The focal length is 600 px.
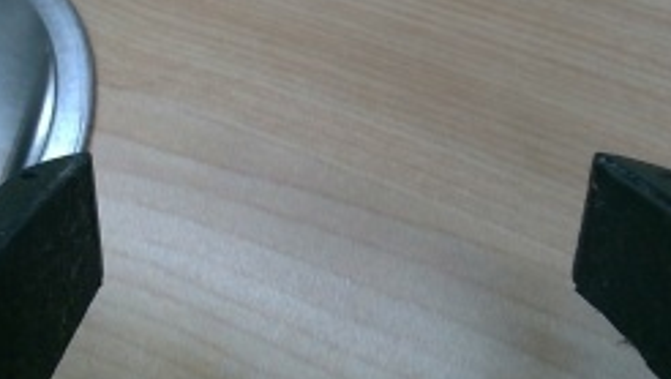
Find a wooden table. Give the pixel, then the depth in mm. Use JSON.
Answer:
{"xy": [473, 9], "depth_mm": 159}

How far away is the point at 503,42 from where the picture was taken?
0.154 meters

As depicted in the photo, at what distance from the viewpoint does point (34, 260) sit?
0.074 metres

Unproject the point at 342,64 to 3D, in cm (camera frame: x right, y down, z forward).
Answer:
(0.2, -3.3, 15.4)

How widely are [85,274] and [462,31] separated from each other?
112 mm

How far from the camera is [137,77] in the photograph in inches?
6.12

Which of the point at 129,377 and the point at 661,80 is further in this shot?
the point at 661,80

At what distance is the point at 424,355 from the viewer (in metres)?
0.125

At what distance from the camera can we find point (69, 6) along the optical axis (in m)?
0.163

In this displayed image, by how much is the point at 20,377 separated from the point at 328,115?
9.5 cm

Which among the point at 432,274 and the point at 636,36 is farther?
the point at 636,36

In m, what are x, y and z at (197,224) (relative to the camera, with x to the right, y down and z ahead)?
(-0.032, 0.008, 0.138)

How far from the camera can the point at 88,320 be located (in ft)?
0.427

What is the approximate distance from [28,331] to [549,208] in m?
0.107

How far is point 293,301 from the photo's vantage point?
0.130 m

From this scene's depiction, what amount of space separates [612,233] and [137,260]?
0.097 m

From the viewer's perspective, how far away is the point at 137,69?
0.157m

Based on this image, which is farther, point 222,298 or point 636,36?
point 636,36
